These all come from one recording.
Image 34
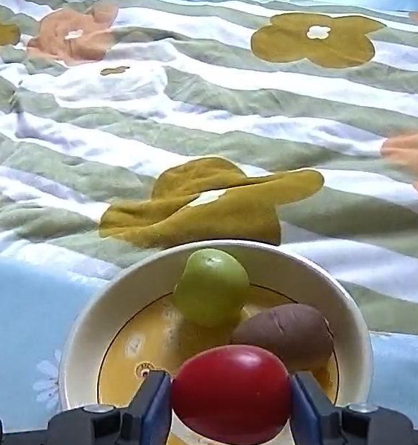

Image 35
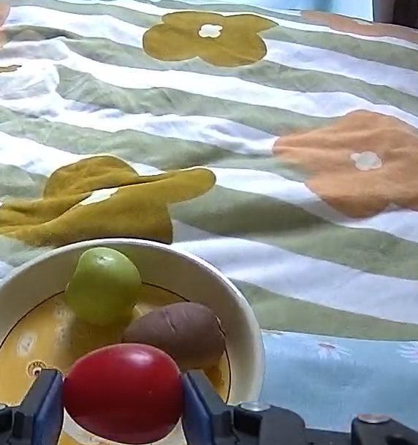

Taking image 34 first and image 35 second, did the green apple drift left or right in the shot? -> left
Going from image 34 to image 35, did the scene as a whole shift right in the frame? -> no
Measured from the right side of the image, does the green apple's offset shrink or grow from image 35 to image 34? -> shrink
